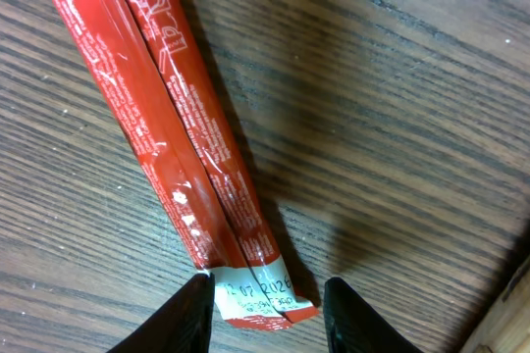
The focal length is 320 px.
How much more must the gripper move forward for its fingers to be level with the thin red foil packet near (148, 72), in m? 0.008 metres
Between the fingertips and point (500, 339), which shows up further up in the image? The fingertips
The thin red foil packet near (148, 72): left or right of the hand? Left
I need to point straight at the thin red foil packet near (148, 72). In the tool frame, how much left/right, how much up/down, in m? Left: 0.029 metres, then up: 0.062 metres
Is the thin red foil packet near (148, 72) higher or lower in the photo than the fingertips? Higher
